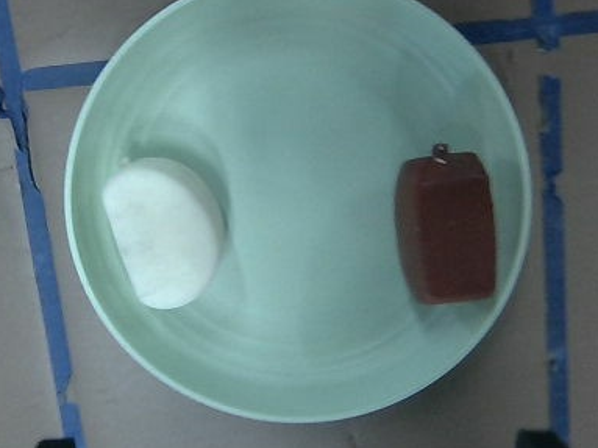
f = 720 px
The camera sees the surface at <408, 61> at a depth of 31.6 centimetres.
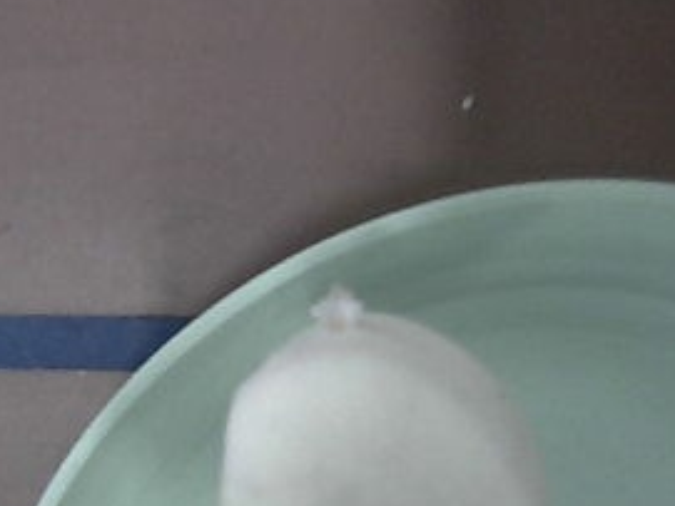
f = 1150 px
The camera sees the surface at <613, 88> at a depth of 20.7 centimetres.
